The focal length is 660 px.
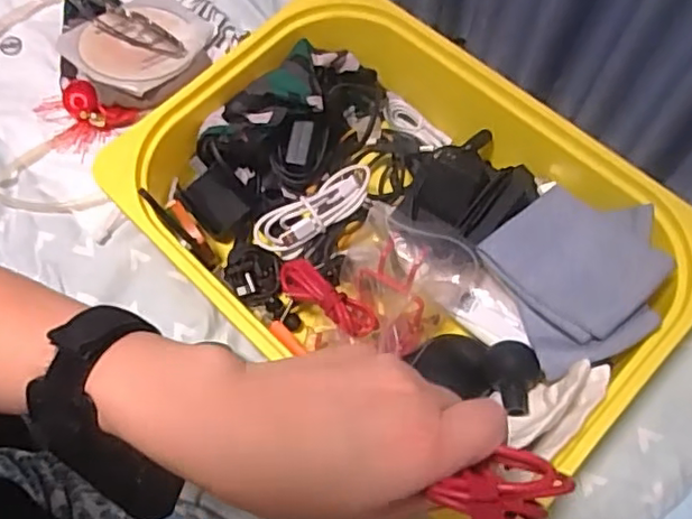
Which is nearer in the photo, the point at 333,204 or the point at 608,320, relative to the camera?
the point at 608,320

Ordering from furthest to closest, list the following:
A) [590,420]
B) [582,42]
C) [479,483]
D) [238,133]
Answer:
[582,42], [238,133], [590,420], [479,483]

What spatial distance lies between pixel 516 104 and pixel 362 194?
14.9 centimetres

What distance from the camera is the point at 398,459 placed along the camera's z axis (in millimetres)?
249

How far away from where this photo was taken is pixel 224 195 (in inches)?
23.35

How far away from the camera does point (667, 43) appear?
1.091 m

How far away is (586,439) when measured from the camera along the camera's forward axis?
44.2 cm

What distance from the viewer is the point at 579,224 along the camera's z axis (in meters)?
0.521

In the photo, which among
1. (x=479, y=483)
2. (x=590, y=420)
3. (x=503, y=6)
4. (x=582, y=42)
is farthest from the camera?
(x=503, y=6)

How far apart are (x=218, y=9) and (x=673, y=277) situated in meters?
0.514

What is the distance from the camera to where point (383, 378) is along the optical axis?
0.870ft

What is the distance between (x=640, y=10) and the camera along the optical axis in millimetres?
1121

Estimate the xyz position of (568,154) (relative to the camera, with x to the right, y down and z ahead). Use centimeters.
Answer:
(18.2, -8.7, 56.0)

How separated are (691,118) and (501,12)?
50.5cm

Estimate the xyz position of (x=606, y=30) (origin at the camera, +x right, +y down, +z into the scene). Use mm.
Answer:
(460, -406, 1212)

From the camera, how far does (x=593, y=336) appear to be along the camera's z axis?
0.487 meters

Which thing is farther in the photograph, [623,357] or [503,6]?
[503,6]

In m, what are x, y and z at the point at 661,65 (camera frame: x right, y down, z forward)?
(0.510, -0.315, 1.115)

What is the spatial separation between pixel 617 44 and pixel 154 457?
116.8cm

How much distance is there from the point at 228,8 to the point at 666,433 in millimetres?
577

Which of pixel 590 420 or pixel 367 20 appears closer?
pixel 590 420

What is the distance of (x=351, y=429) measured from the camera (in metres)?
0.247

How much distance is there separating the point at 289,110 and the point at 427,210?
0.151 m
